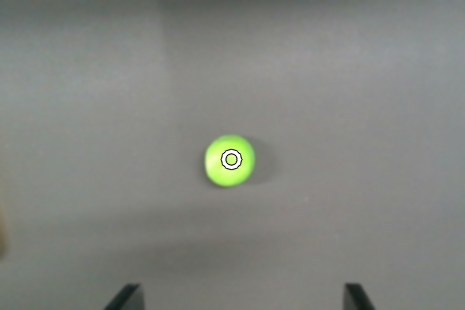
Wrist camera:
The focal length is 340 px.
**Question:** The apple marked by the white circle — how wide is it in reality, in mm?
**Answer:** About 74 millimeters.

